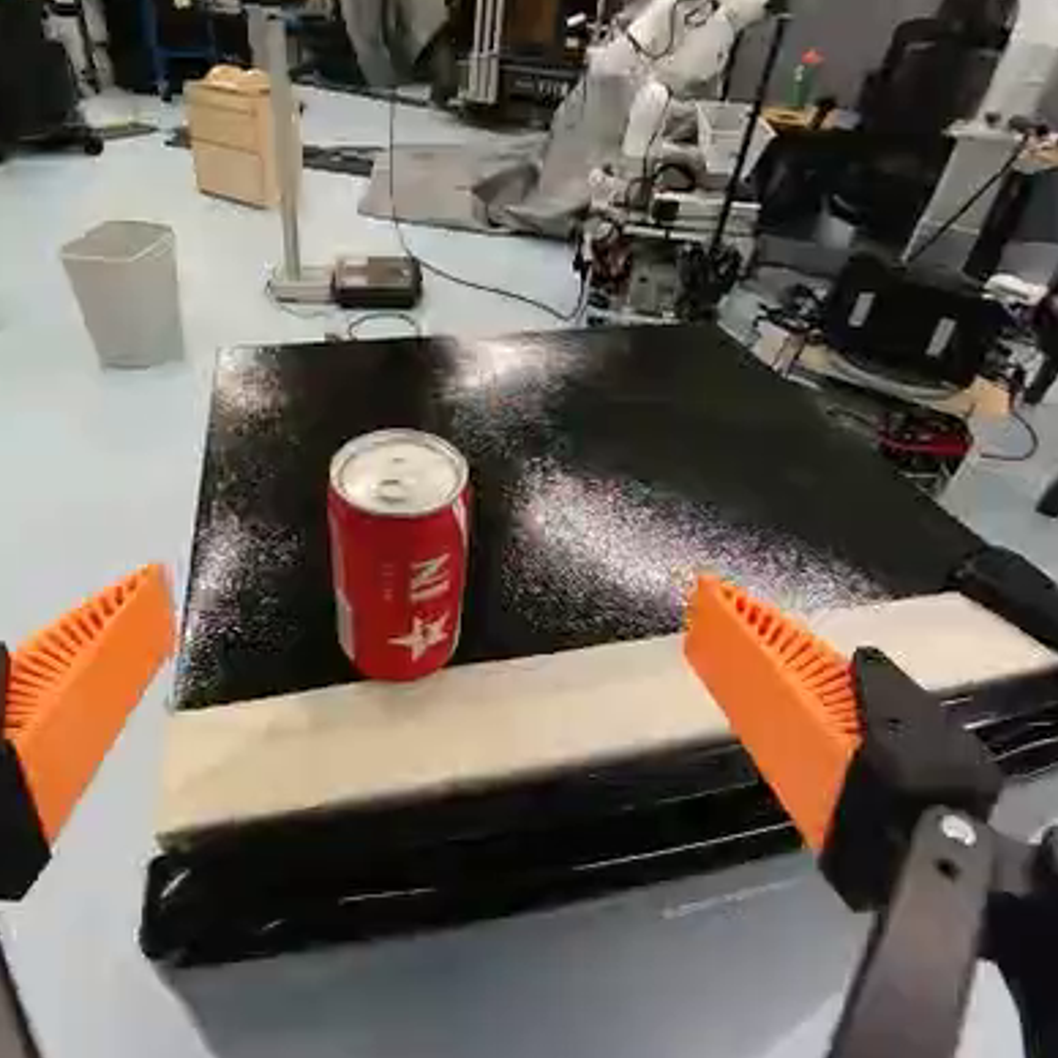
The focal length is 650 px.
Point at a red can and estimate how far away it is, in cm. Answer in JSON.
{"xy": [399, 481], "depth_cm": 25.8}
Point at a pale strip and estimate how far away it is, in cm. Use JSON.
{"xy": [492, 723], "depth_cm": 28.6}
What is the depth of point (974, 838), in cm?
10.5
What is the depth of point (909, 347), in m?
1.420
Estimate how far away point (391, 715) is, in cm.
28.9
